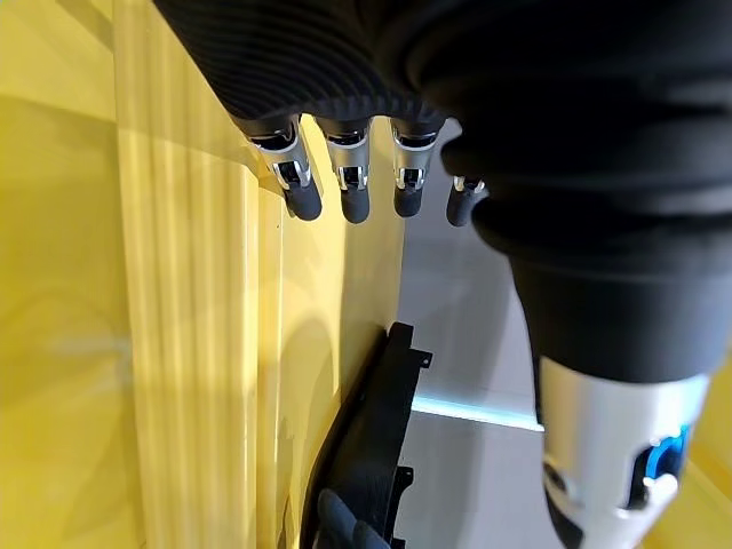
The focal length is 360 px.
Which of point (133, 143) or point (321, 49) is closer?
point (321, 49)

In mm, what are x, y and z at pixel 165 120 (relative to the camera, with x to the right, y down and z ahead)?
(-77, -64, 132)

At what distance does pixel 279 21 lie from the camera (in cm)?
6.5

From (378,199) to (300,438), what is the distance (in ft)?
0.799

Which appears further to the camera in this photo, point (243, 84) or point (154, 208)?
point (154, 208)

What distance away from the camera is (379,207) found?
1.224 ft

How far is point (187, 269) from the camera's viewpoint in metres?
0.144

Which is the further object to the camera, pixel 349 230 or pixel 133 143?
pixel 349 230

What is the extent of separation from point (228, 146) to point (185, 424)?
12.1 cm

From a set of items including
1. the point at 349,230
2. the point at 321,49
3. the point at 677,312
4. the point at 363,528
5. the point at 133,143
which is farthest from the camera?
the point at 349,230

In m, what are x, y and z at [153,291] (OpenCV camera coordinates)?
(-0.092, -0.002, 0.150)

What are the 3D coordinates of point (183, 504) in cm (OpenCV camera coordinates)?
(-8.4, 9.3, 15.9)

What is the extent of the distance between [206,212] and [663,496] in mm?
152

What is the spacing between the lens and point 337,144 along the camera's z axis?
0.137 m

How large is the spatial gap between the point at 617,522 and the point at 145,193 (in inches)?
6.79

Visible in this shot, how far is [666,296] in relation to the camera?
0.046 m

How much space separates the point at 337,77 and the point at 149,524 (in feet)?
0.666

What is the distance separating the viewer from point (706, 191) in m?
0.042

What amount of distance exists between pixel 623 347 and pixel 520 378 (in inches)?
35.79

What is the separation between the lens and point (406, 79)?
5.8cm

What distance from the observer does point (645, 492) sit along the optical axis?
2.34 inches

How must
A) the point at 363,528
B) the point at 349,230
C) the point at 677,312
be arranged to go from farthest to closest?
the point at 349,230 > the point at 363,528 > the point at 677,312

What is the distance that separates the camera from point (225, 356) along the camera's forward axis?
0.494ft
